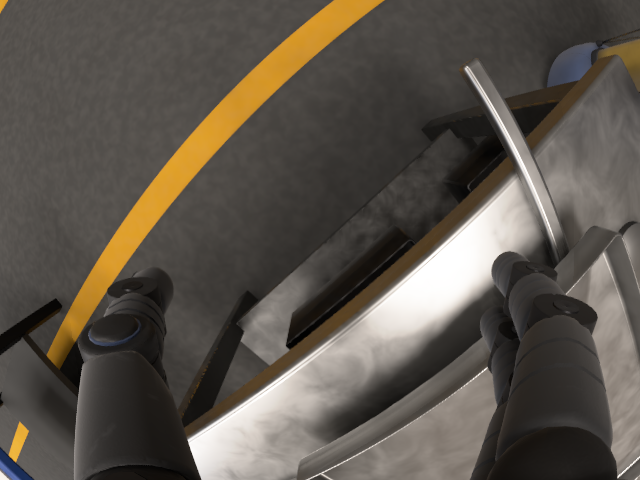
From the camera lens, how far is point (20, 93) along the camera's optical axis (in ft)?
3.325

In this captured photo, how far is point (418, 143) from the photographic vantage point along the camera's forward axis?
109.4 centimetres

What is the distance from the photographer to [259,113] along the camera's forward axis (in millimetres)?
1075

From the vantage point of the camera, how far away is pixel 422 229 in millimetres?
919

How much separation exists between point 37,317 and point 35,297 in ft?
0.954

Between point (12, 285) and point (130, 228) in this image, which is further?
point (12, 285)

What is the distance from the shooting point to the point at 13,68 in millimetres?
973

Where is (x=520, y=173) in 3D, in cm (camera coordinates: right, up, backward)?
(20.1, 6.7, -27.8)

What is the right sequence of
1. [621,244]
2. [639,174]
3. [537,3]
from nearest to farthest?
[621,244] < [639,174] < [537,3]

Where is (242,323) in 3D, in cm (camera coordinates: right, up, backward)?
(-25.1, -27.0, -100.4)

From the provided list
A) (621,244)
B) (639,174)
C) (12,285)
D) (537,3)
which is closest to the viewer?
(621,244)

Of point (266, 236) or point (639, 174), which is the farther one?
point (266, 236)

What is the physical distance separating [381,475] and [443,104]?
1136 millimetres

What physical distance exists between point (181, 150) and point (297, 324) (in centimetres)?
76.5

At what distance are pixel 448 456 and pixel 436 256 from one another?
277 mm

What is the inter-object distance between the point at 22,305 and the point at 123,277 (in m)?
0.917

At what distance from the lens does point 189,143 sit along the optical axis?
109.6 cm

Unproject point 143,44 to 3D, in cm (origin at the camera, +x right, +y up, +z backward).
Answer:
(-70.4, 77.9, -99.4)

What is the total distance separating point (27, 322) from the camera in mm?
1041

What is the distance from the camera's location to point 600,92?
26.0 centimetres

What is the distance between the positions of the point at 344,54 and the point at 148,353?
3.834ft

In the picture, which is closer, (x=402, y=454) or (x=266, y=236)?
(x=402, y=454)

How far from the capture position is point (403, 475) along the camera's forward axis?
35.0cm
